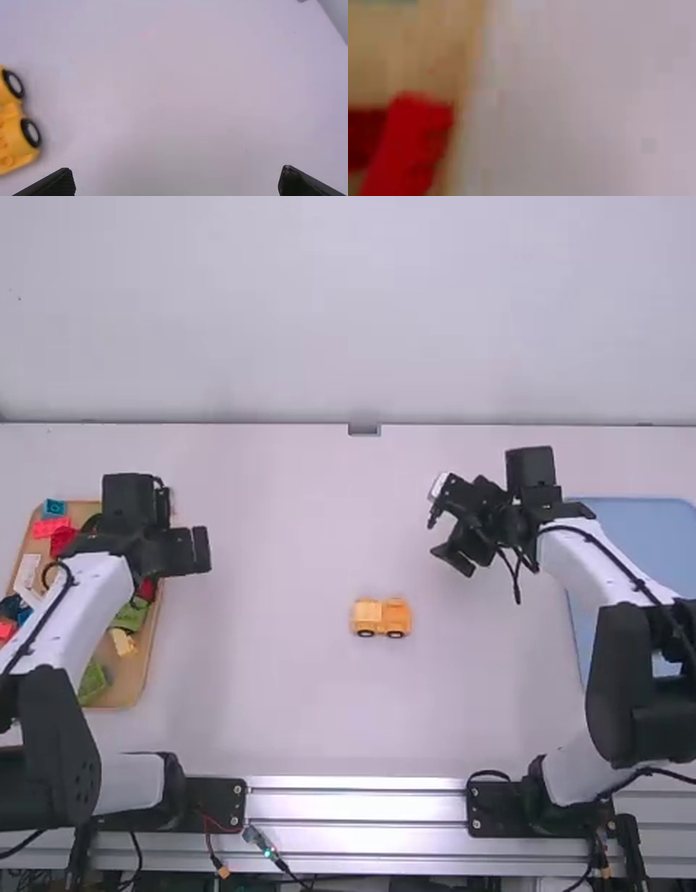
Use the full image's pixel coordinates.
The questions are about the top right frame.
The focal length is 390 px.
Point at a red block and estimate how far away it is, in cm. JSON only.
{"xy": [404, 164], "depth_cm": 17.9}
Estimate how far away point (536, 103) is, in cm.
21.6
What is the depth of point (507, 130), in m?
0.215
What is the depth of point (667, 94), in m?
0.217
